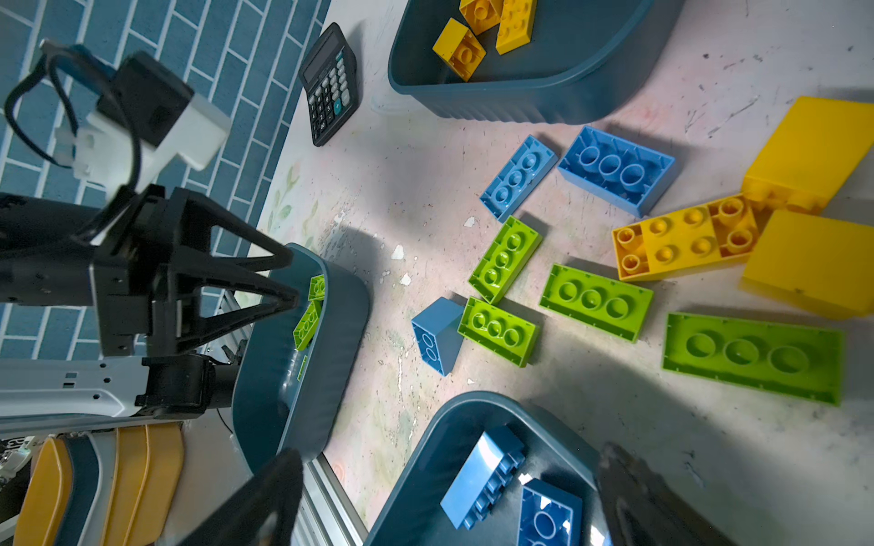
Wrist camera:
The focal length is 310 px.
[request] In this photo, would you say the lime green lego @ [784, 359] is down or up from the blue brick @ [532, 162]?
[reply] down
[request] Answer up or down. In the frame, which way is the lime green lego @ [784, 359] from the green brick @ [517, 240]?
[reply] down
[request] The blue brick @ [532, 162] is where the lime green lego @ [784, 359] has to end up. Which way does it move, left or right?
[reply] left
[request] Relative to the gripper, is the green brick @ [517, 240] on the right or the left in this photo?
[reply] right
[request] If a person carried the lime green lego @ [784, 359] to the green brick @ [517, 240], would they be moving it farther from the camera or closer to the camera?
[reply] farther
